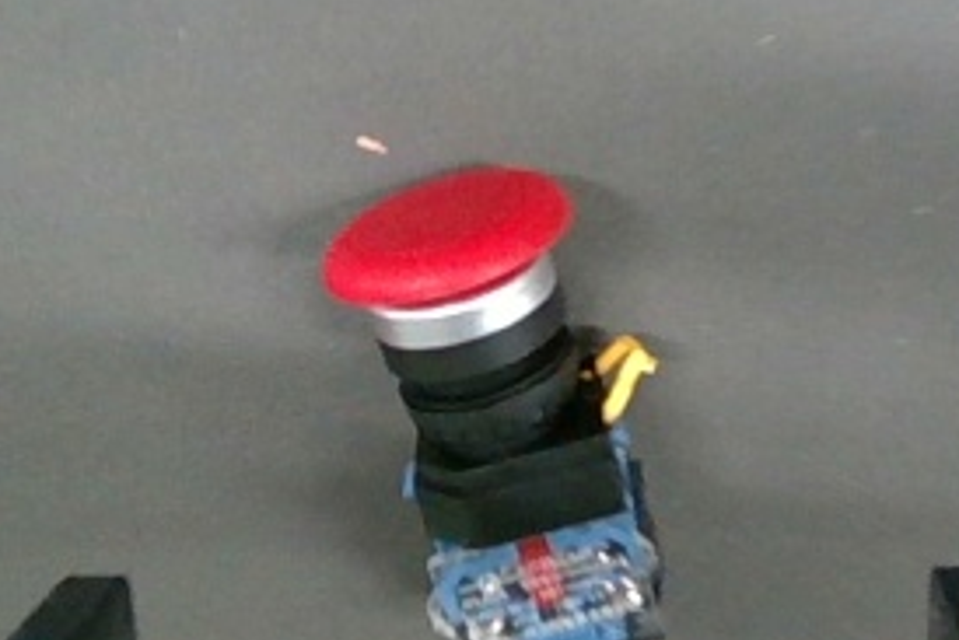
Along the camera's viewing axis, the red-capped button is 20.3 centimetres out.
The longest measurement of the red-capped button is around 3.9 centimetres.
